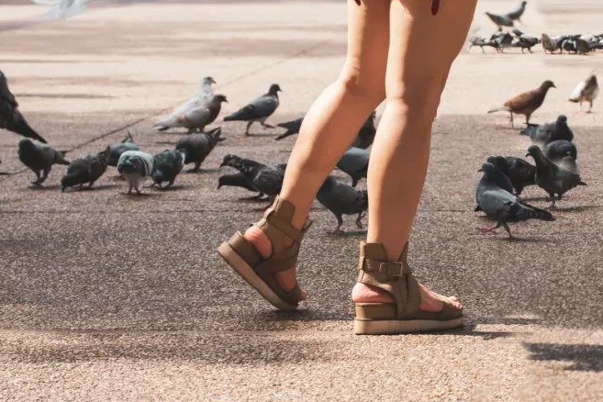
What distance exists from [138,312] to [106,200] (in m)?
2.47

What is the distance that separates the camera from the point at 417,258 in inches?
232

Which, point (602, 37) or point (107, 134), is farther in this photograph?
point (602, 37)

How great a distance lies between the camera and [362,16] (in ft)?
15.7

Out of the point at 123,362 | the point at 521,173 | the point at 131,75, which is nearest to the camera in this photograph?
the point at 123,362

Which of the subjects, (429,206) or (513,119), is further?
(513,119)

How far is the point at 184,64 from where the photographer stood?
569 inches

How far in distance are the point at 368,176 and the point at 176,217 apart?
2433 mm

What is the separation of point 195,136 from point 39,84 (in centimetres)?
459

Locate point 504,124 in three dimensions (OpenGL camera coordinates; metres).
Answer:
(1.35, 0.51, -10.12)

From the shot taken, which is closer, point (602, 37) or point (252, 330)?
point (252, 330)

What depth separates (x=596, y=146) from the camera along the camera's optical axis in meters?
9.10

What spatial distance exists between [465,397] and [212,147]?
460 cm

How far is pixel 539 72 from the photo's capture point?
45.3 feet

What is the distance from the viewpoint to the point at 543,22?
20.6 meters

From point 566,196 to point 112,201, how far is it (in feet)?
7.25

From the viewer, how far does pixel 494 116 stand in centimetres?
1058

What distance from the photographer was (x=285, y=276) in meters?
4.95

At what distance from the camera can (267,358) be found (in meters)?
4.48

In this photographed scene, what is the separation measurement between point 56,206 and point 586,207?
251cm

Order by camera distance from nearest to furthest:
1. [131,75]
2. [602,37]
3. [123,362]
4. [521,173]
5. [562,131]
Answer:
1. [123,362]
2. [521,173]
3. [562,131]
4. [131,75]
5. [602,37]

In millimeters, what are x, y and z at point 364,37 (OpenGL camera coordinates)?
(200, 517, -4792)

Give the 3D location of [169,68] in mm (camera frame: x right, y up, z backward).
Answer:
(-1221, 1227, -14132)
